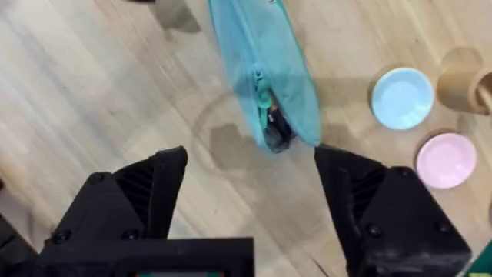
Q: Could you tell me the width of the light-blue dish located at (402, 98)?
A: 8.2 centimeters
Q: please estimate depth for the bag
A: 28.4 centimeters
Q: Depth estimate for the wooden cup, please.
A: 33.2 centimeters
